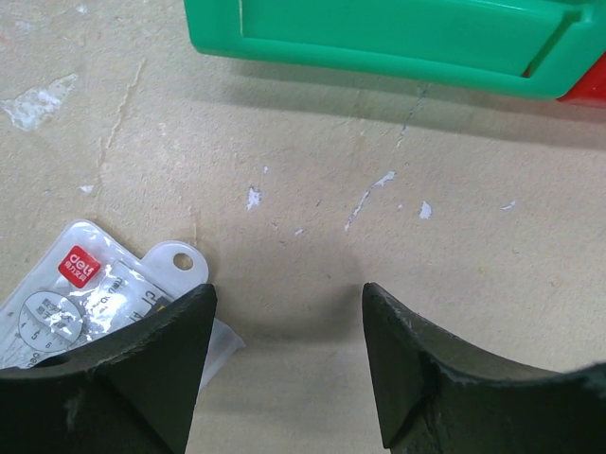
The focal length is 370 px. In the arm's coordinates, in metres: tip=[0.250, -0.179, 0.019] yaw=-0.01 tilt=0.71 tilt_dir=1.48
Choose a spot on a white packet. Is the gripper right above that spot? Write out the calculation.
White packet: pixel (89, 288)
Spot straight below the gripper: (286, 287)
Gap right in the picture ≈ -0.078 m
Gap up in the picture ≈ 0.002 m
Picture right, in the arm's axes = (cos(yaw), sin(yaw)) = (cos(-0.01), sin(-0.01)) = (1.000, -0.010)
Picture up, in the arm's axes = (-sin(yaw), cos(yaw)) = (0.010, 1.000)
Move = gap right × picture right + gap up × picture up = -0.078 × (1.000, -0.010) + 0.002 × (0.010, 1.000) = (-0.078, 0.003) m
Goal = tip + move = (0.250, -0.179) + (-0.078, 0.003) = (0.172, -0.176) m
Length of the move = √((-0.078)² + 0.003²) = 0.078 m
Lined up (within 0.02 m)? 0.078 ≥ 0.02, so no
